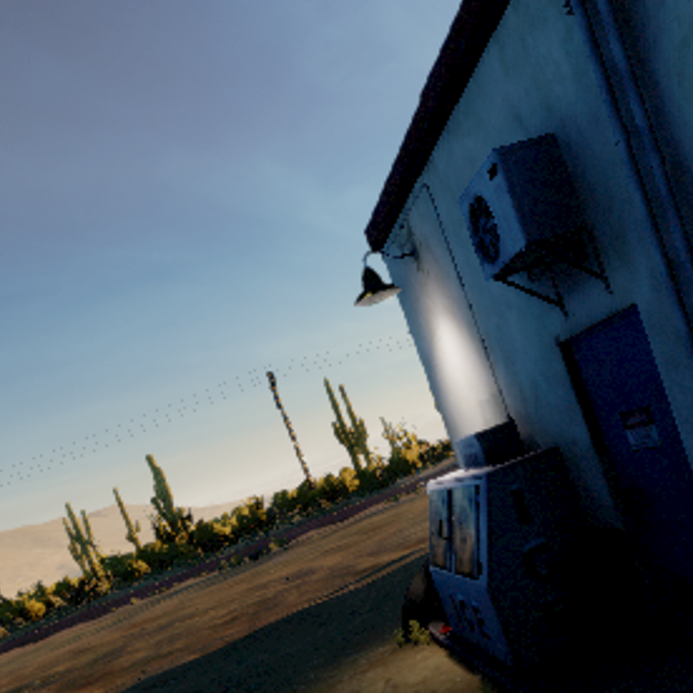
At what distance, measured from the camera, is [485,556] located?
570 cm

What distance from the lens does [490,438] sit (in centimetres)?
649

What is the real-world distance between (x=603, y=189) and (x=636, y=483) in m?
1.90

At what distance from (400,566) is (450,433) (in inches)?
282

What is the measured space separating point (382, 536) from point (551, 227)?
1808 centimetres

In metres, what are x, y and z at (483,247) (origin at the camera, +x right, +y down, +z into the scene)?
(0.89, -0.59, 5.21)

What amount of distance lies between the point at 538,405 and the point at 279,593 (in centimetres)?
1318

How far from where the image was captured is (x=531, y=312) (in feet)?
18.8

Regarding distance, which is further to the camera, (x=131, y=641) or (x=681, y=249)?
(x=131, y=641)

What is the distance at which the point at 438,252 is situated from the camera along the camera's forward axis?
734 cm

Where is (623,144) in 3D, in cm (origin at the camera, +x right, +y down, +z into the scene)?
(132, -92, 386)

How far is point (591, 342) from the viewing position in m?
5.11

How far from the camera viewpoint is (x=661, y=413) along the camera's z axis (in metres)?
4.48

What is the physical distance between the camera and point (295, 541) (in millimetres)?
30150

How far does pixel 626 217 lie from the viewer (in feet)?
13.8

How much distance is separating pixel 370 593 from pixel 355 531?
12505 millimetres

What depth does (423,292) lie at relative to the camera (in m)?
8.16

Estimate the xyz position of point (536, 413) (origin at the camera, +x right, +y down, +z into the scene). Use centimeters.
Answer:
(150, 53, 618)

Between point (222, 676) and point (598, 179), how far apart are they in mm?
9377
